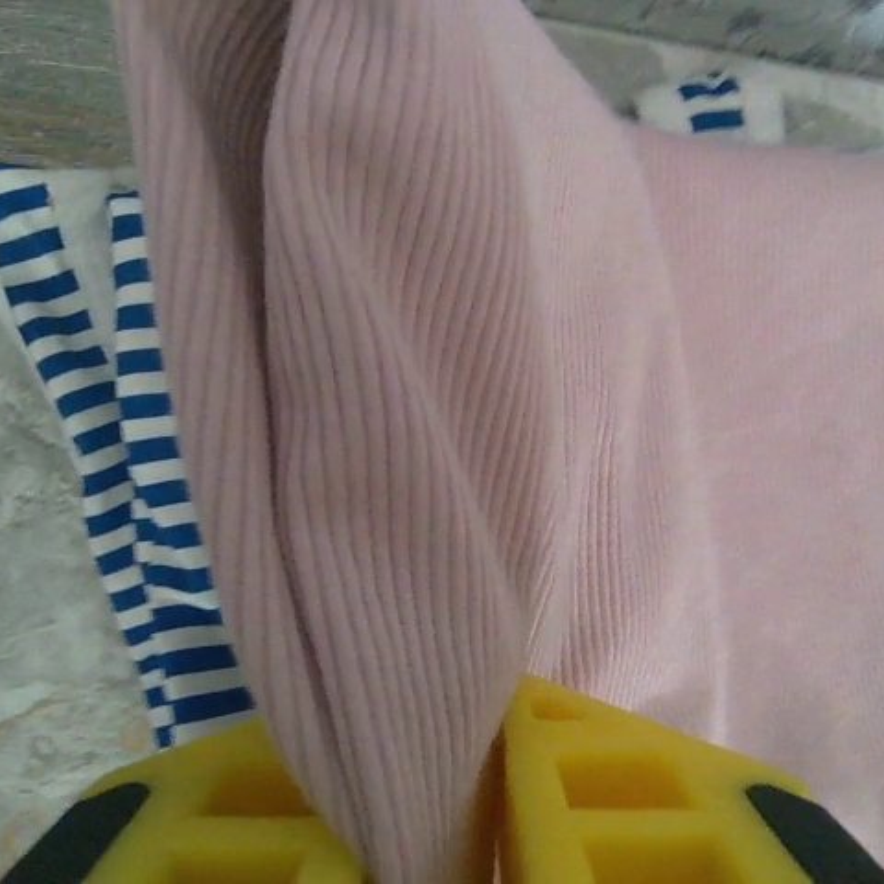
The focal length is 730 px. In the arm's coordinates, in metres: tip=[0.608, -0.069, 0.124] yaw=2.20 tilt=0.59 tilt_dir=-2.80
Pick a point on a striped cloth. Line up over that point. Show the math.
Striped cloth: pixel (109, 396)
Where the gripper would land: (446, 715)
Offset right in the picture ≈ -0.066 m
Offset up in the picture ≈ 0.055 m
Picture right, in the arm's axes = (cos(yaw), sin(yaw)) = (cos(2.20), sin(2.20)) = (-0.589, 0.808)
Picture up, in the arm's axes = (-sin(yaw), cos(yaw)) = (-0.808, -0.589)
Move = offset right × picture right + offset up × picture up = -0.066 × (-0.589, 0.808) + 0.055 × (-0.808, -0.589) = (-0.006, -0.086) m
Target = tip + move = (0.608, -0.069) + (-0.006, -0.086) = (0.602, -0.155) m
Distance to move = √((-0.006)² + (-0.086)²) = 0.086 m
Lined up before moving (within 0.02 m)? 0.086 ≥ 0.02, so no
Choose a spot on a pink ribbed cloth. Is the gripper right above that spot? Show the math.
Pink ribbed cloth: pixel (785, 461)
Where the gripper would land: (446, 715)
Offset right in the picture ≈ 0.104 m
Offset up in the picture ≈ 0.041 m
Picture right, in the arm's axes = (cos(yaw), sin(yaw)) = (cos(2.20), sin(2.20)) = (-0.589, 0.808)
Picture up, in the arm's axes = (-sin(yaw), cos(yaw)) = (-0.808, -0.589)
Move = offset right × picture right + offset up × picture up = 0.104 × (-0.589, 0.808) + 0.041 × (-0.808, -0.589) = (-0.094, 0.060) m
Target = tip + move = (0.608, -0.069) + (-0.094, 0.060) = (0.514, -0.009) m
Distance to move = √((-0.094)² + 0.060²) = 0.112 m
Lined up (within 0.02 m)? 0.112 ≥ 0.02, so no
